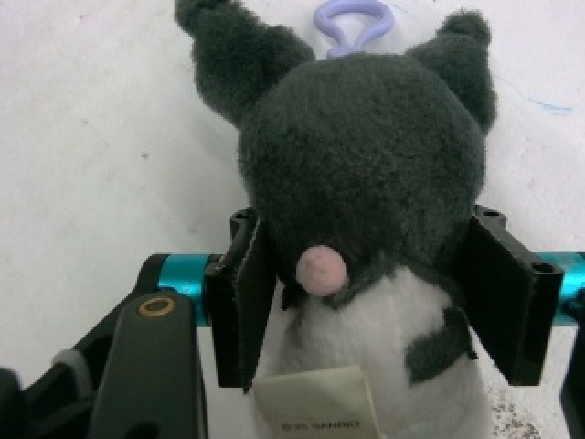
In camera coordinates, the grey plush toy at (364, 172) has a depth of 8 cm.
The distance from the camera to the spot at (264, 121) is 8 cm.
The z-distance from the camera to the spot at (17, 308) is 13 cm.
